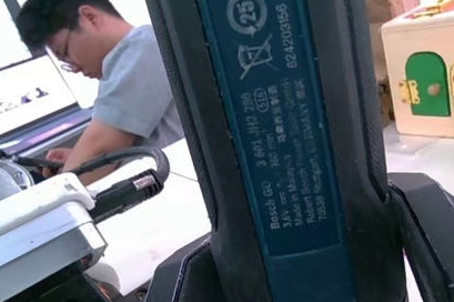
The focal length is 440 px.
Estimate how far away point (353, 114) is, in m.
0.065
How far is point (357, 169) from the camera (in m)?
0.068
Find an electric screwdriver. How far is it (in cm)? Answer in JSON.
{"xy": [259, 16], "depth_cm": 6.0}
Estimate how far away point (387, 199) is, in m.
0.074
